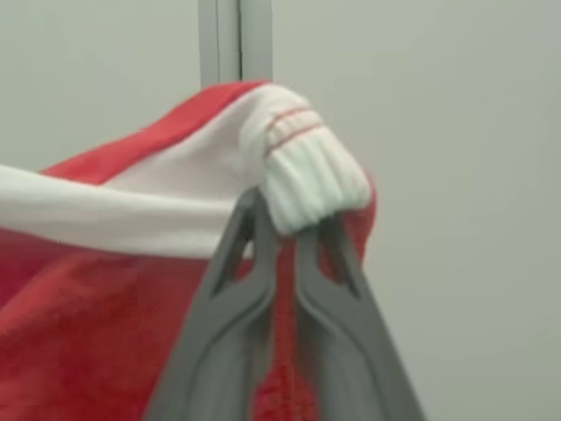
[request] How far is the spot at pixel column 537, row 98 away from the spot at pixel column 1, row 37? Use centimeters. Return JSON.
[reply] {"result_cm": 52}
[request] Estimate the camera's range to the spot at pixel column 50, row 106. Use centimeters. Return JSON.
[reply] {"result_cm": 61}
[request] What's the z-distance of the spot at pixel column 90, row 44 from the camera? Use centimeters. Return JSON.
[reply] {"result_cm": 59}
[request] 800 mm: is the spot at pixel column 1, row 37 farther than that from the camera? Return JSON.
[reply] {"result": false}
